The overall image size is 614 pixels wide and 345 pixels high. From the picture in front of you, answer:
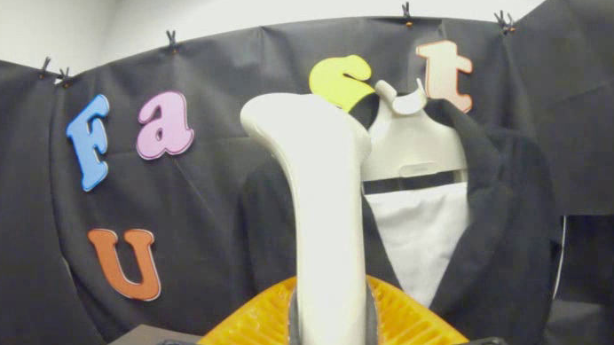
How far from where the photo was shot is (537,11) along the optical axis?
0.513 metres

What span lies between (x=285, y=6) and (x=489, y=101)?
0.787m

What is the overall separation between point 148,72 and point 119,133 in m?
0.248

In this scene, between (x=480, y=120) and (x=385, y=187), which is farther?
(x=480, y=120)

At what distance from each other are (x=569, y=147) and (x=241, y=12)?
3.851 feet

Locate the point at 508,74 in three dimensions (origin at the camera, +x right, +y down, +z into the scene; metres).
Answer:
(0.688, -0.390, 0.746)

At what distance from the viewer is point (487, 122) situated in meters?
0.750

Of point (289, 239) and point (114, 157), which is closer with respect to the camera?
point (289, 239)

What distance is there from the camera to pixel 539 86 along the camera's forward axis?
0.628 metres

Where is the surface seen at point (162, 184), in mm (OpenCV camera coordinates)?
(-427, 45, 766)

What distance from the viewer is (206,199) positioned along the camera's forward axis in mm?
766

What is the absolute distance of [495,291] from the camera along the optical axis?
9.73 inches

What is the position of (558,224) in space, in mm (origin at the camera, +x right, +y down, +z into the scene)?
(311, 81, 247)

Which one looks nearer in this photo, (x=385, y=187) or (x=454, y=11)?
(x=385, y=187)

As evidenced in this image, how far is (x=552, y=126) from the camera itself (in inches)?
23.79

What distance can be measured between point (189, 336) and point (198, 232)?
36.2 cm

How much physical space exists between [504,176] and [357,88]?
57.3cm

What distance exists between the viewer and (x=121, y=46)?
2.969 feet

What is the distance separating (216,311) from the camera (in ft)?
2.439

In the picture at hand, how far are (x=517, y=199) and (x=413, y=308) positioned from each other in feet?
0.858

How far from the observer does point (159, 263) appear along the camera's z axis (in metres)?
0.756
